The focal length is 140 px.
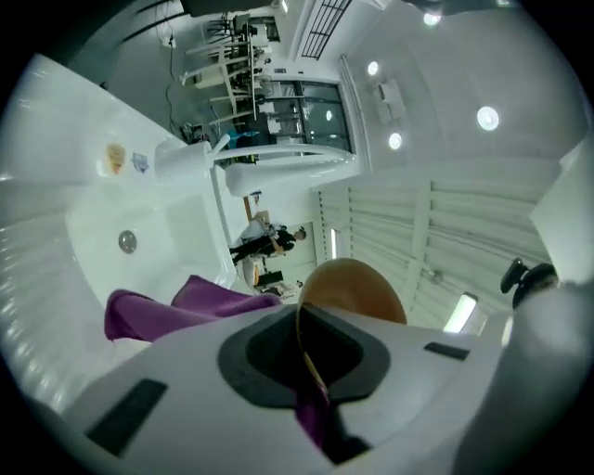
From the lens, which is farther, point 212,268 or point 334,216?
point 334,216

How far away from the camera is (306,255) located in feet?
17.448

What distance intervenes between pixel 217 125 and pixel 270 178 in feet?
10.061

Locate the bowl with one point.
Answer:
(358, 288)

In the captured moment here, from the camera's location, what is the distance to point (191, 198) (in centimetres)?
37.9

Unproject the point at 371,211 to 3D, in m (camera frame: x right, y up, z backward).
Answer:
(1.372, 0.444, -2.395)

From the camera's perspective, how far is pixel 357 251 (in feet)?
10.420

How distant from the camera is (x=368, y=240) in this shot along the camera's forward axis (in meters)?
2.705

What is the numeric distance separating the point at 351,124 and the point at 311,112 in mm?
1603

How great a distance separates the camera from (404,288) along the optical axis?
1.909m

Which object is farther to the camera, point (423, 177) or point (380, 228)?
point (380, 228)

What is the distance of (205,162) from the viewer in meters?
0.216

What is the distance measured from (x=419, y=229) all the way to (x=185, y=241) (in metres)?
2.232

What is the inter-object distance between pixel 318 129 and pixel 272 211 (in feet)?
11.853

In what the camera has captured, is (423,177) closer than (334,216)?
Yes

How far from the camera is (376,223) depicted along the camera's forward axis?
7.706 feet

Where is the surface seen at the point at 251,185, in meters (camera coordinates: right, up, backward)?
(-0.037, 0.040, -0.106)

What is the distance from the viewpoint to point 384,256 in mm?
2301
